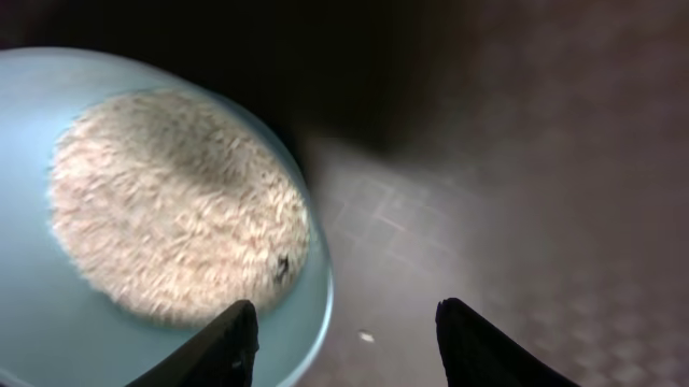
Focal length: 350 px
Along the approach axis only, how far from the fingertips to the bowl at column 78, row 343? (in millimetres) Number only. Answer: 18
Checking alignment with the bowl: does the arm go left or right? Answer: left
What is the vertical displacement of the bowl from the gripper axis in the gripper's own frame? (in millimetres) Answer: down 33
